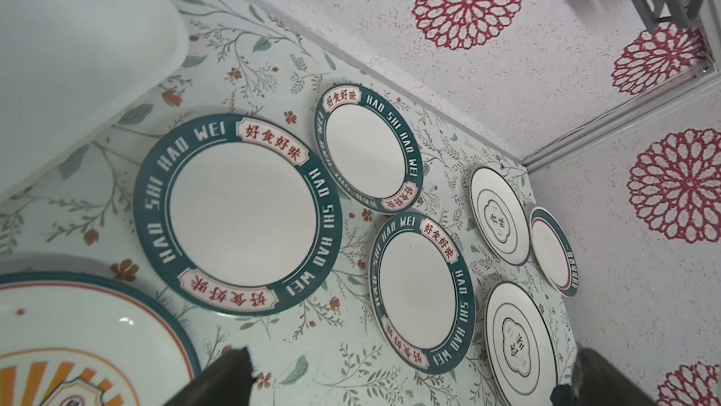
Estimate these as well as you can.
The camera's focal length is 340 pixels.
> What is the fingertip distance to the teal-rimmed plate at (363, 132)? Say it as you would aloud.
Fifteen inches.
